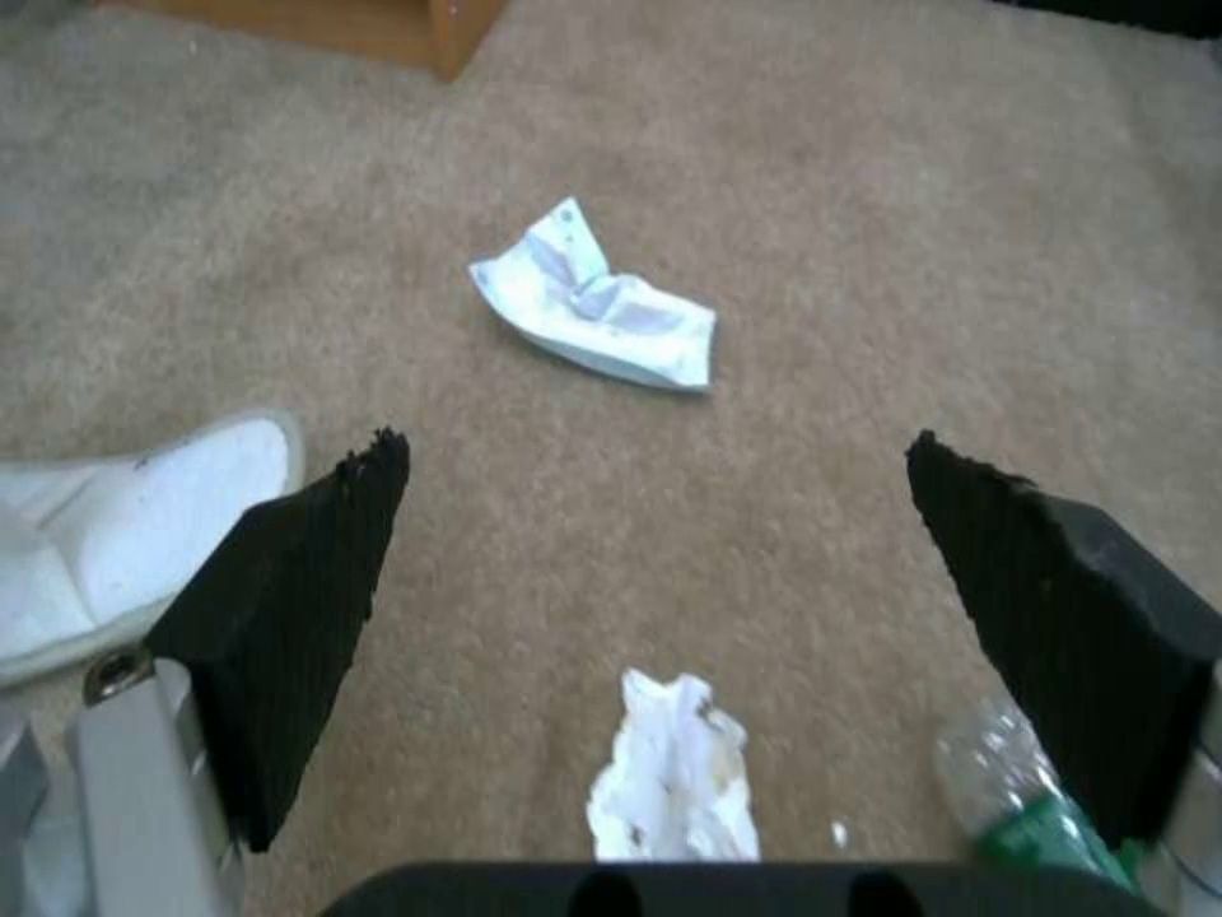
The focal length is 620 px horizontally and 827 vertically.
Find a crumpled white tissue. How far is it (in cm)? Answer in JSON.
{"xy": [675, 778], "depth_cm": 27.3}
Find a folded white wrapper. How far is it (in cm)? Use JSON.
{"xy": [598, 299], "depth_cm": 38.9}
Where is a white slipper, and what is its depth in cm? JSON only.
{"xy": [140, 521], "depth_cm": 28.4}
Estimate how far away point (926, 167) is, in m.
0.541
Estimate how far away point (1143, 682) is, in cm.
7.5
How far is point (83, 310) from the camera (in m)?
0.395
